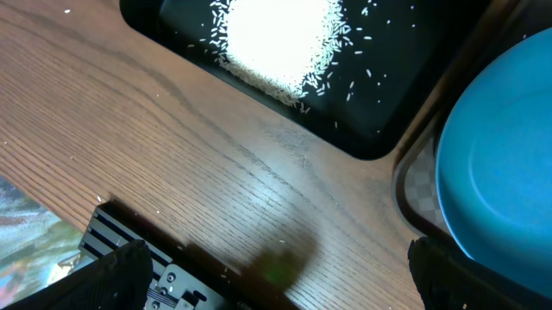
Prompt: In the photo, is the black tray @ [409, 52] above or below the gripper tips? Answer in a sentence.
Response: In the photo, the black tray @ [409, 52] is above the gripper tips.

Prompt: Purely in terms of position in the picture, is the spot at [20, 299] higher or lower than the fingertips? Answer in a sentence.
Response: The spot at [20, 299] is lower in the picture.

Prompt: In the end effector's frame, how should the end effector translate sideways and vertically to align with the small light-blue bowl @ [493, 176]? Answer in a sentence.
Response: The alignment correction needed for the small light-blue bowl @ [493, 176] in the gripper frame is 7.3 in to the right and 2.0 in down.

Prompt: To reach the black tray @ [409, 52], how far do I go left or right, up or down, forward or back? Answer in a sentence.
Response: Go 4.5 in to the right, 1.8 in up and 7.3 in forward.

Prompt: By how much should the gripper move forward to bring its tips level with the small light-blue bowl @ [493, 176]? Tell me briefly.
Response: Around 5.4 in forward.

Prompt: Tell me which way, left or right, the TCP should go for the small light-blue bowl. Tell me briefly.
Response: Right for the small light-blue bowl.

